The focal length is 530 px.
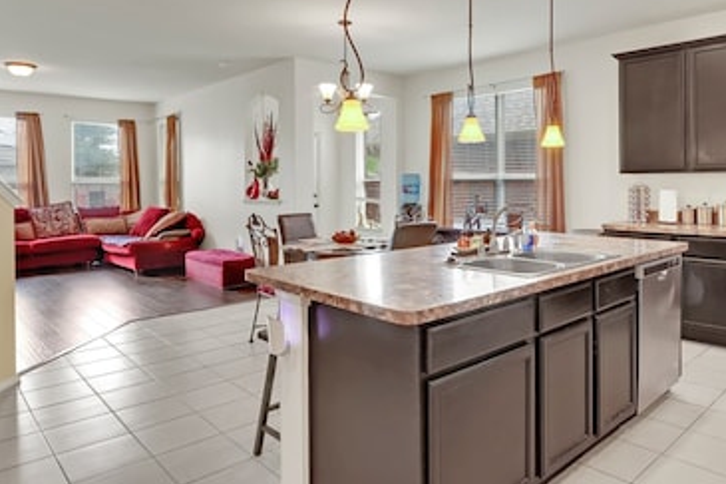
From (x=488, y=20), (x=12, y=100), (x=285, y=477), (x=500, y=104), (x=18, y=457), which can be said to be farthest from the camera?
(x=12, y=100)

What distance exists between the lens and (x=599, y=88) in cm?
510

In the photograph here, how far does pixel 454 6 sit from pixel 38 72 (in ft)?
19.6

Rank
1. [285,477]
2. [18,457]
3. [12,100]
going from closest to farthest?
[285,477] < [18,457] < [12,100]

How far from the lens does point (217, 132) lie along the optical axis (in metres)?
8.21

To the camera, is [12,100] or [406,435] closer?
[406,435]

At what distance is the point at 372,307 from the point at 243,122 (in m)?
6.30

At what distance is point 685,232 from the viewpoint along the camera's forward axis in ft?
13.0

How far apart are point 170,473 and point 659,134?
434 cm

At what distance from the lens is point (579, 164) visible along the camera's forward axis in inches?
211

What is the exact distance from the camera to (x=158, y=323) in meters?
5.35

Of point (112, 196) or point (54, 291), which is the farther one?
point (112, 196)

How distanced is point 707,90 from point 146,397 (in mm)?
4724

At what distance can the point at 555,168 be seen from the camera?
18.0 ft

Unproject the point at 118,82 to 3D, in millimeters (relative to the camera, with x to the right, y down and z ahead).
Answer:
(-3594, -2425, 8217)

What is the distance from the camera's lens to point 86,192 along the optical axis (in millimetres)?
10187

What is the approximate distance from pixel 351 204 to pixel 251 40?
2.61 m

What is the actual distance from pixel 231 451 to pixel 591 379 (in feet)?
5.89

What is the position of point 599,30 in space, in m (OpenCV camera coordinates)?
(2.36, -2.10, 4.84)

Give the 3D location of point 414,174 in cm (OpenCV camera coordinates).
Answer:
(75, -97, 729)

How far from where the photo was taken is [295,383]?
226cm

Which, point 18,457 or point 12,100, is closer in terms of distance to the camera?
point 18,457

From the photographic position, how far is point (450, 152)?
676cm
